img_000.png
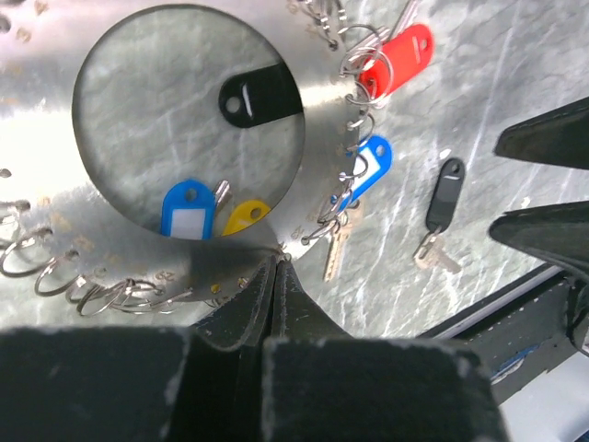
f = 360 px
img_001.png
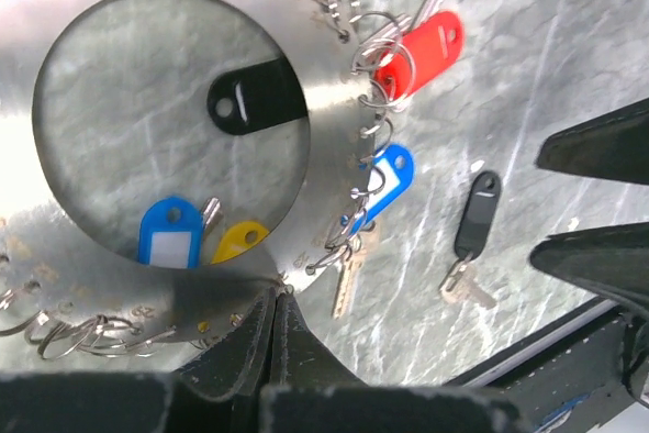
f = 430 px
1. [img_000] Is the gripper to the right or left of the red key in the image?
left
